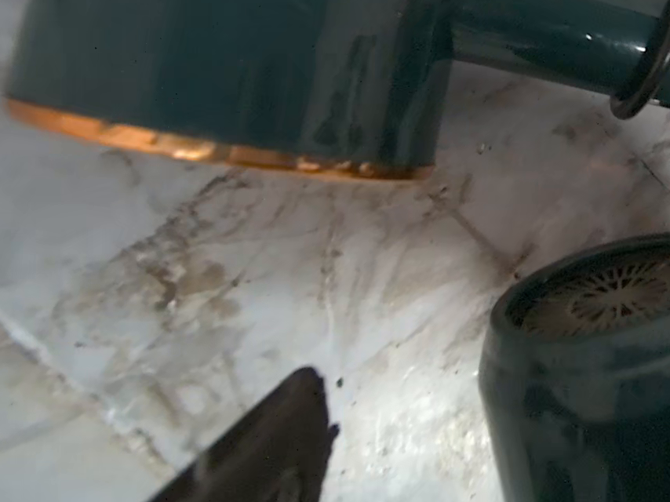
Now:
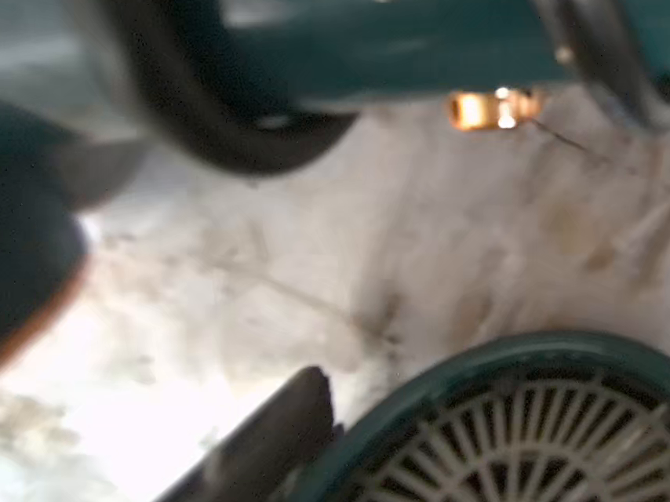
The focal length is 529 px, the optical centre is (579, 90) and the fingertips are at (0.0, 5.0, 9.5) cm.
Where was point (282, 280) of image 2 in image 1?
[465, 216]
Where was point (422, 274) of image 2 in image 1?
[553, 234]
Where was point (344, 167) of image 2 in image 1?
[536, 159]
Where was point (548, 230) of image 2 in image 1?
[631, 225]
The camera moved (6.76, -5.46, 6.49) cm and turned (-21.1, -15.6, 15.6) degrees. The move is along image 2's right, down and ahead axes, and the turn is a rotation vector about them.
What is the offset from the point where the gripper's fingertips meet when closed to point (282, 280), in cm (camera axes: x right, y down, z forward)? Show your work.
Match in image 1: (465, 216)
Lens distortion: small
Without the rotation = (465, 216) rotated by (21.1, 15.6, -15.6) degrees = (622, 25)
Shift in x = 622 − 282 = 340 px
Pixels from centre = 622 − 579 = 43 px
Depth = (focal length × move right − pixels from centre × move ahead) ÷ shift = (529 × 6.76 − 43 × 6.49) ÷ 340 = (3576.04 − 279.07) ÷ 340 = 3296.97 ÷ 340 = 9.7 cm
Right of the camera ≈ -5.5 cm
Down from the camera ≈ 3.3 cm
Offset = (right, down, depth) − fingertips = (-5.5, 3.3, 9.7) − (0.0, 5.0, 9.5) = (-5.5, -1.7, 0.2) cm
Between the fingers? no
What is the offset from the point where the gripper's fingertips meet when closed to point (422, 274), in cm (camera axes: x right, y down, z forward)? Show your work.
Match in image 1: (553, 234)
Lens distortion: small
Without the rotation = (553, 234) rotated by (21.1, 15.6, -15.6) degrees = (711, 20)
Shift in x = 711 − 422 = 289 px
Pixels from centre = 711 − 579 = 132 px
Depth = (focal length × move right − pixels from centre × move ahead) ÷ shift = (529 × 6.76 − 132 × 6.49) ÷ 289 = (3576.04 − 856.68) ÷ 289 = 2719.36 ÷ 289 = 9.4 cm
Right of the camera ≈ -2.8 cm
Down from the camera ≈ 3.1 cm
Offset = (right, down, depth) − fingertips = (-2.8, 3.1, 9.4) − (0.0, 5.0, 9.5) = (-2.8, -1.9, -0.1) cm
Between the fingers? no
